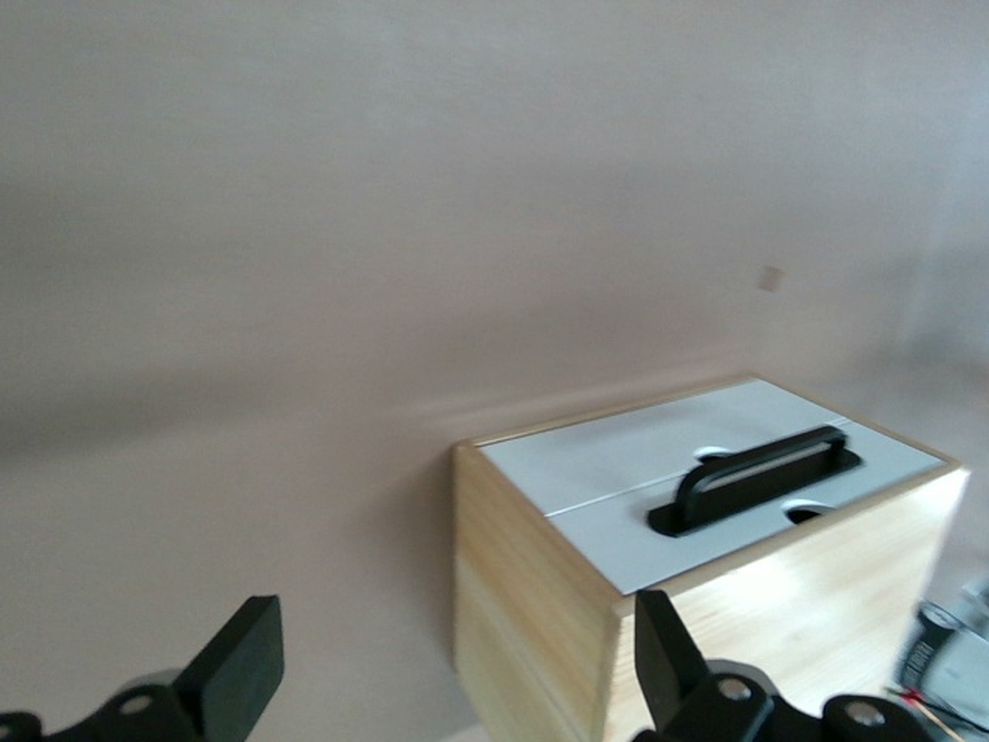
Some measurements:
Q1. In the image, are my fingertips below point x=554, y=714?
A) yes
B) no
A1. B) no

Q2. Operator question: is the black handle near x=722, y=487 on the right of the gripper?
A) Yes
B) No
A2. A) Yes

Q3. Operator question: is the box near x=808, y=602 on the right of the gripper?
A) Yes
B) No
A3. A) Yes

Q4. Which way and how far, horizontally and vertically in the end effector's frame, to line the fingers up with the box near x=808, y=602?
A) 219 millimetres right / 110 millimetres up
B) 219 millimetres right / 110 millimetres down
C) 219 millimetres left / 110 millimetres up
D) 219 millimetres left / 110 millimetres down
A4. B) 219 millimetres right / 110 millimetres down

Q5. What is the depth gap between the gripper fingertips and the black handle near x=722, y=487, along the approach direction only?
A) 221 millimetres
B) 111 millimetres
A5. A) 221 millimetres

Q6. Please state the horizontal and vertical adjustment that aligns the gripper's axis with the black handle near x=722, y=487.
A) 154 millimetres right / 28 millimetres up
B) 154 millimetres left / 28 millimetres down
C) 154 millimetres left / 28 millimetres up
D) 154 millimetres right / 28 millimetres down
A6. D) 154 millimetres right / 28 millimetres down

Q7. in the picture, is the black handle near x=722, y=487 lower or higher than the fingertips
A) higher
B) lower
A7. A) higher

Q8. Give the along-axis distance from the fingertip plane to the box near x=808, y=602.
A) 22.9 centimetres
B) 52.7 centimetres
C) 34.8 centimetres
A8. A) 22.9 centimetres

